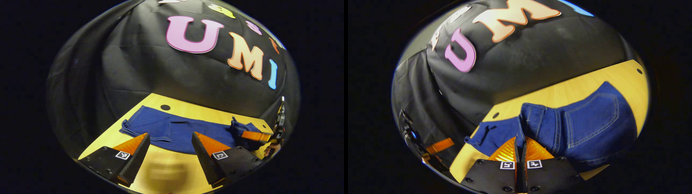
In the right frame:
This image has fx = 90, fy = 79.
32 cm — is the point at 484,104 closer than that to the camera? No
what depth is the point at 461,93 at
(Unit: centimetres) About 39.7 cm
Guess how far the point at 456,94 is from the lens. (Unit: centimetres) About 39.2 cm
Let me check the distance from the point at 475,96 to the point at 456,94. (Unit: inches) About 4.9 in
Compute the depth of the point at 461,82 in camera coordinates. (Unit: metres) About 0.362 m
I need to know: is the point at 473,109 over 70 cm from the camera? No
